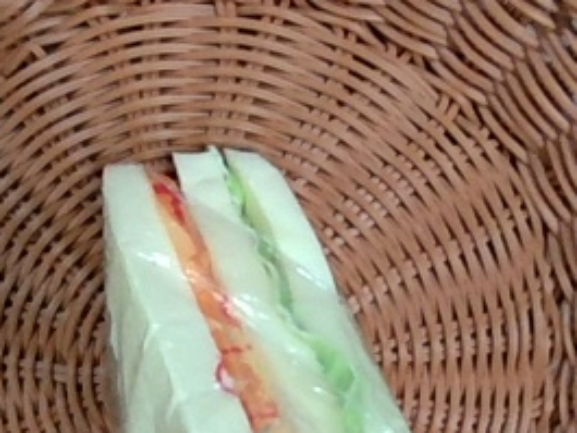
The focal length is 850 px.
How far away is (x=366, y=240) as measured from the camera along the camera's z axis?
0.832ft

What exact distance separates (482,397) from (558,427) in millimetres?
26

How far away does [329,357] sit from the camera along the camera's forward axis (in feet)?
0.596

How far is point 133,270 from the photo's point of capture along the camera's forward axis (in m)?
0.198

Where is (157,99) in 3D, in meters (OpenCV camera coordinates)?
(-0.038, -0.033, 0.251)

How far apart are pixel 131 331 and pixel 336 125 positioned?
0.096m

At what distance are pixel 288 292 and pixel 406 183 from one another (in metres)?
0.073

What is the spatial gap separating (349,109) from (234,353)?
0.328 ft

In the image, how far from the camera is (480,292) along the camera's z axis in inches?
9.96

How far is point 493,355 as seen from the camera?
25.2 cm

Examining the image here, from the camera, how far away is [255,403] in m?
0.170

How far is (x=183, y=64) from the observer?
25.1 cm

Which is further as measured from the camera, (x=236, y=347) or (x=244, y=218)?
(x=244, y=218)

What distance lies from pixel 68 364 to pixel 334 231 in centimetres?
9.0

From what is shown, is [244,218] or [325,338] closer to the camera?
[325,338]

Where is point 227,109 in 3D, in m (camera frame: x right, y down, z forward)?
(-0.018, -0.030, 0.252)

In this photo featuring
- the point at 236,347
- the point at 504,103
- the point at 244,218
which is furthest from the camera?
the point at 504,103

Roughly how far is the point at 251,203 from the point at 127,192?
3.2cm

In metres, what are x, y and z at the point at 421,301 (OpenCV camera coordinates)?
(0.040, 0.026, 0.252)

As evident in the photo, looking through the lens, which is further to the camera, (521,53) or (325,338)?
(521,53)

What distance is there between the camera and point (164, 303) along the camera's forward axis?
18.9cm

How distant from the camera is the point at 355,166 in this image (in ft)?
0.828

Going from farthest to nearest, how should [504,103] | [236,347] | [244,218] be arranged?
[504,103]
[244,218]
[236,347]
